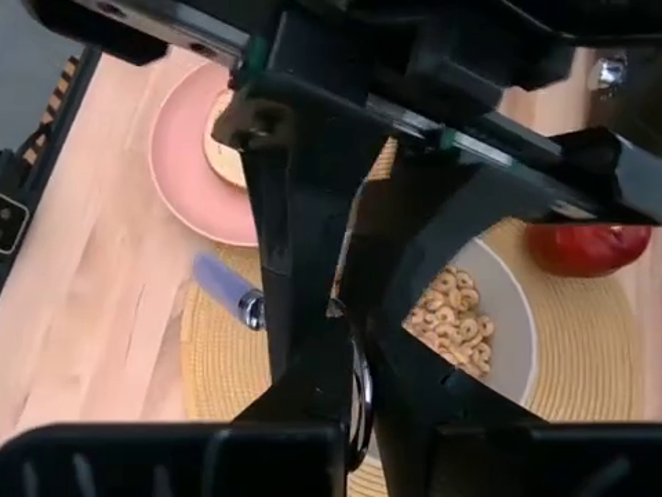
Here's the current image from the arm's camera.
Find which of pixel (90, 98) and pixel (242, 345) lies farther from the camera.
pixel (90, 98)

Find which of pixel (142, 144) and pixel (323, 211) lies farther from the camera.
pixel (142, 144)

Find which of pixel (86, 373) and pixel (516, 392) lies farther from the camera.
pixel (86, 373)

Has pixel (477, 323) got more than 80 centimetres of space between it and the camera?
no

